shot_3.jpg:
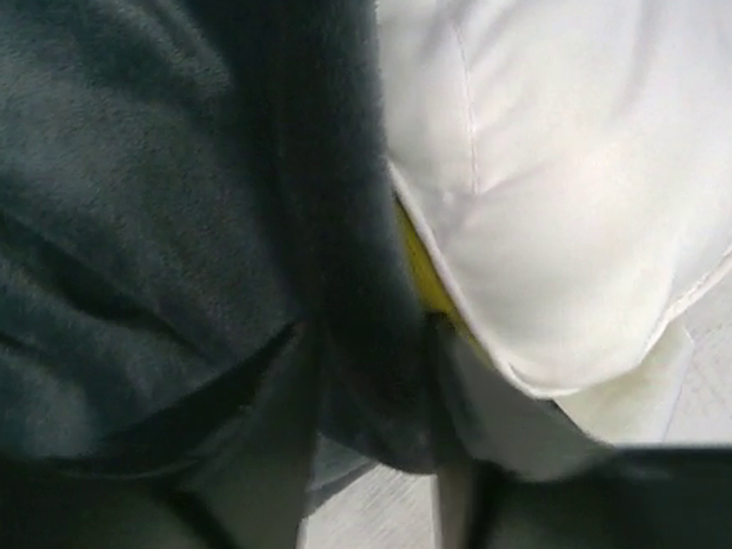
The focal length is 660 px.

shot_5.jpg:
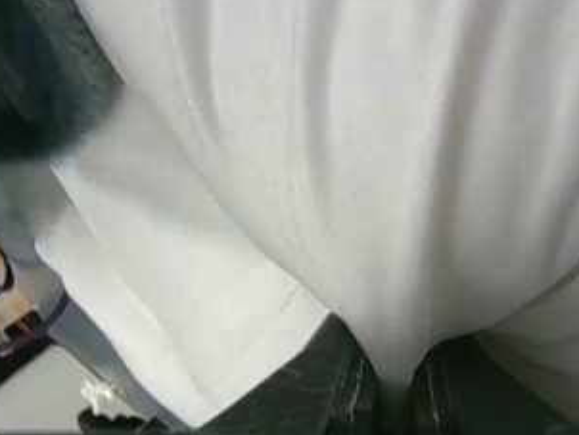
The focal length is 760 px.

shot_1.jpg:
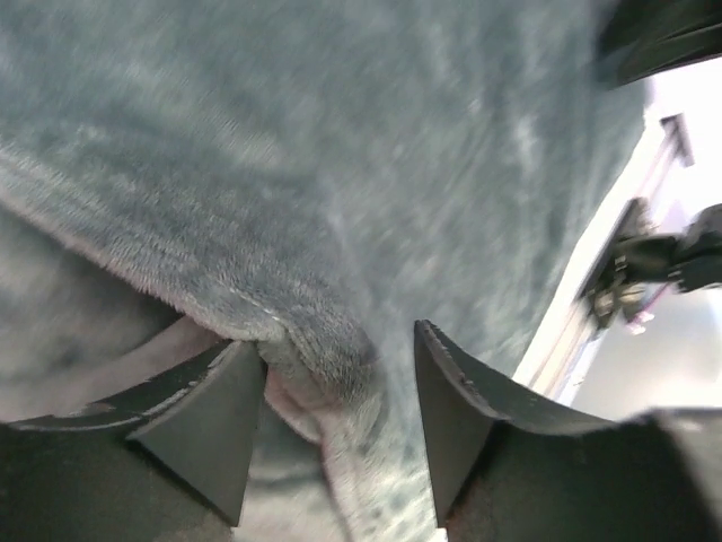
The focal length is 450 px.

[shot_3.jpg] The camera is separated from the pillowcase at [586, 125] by 13.3cm.
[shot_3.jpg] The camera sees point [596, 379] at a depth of 14.9cm.
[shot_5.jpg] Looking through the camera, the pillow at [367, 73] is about 11.8cm away.
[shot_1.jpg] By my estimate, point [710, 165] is 71.2cm from the camera.
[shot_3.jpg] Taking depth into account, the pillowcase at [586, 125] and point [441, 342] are 5.5cm apart.
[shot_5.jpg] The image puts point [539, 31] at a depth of 10.0cm.
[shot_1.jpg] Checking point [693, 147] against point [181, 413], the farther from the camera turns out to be point [693, 147].
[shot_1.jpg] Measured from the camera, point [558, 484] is 4.8cm away.
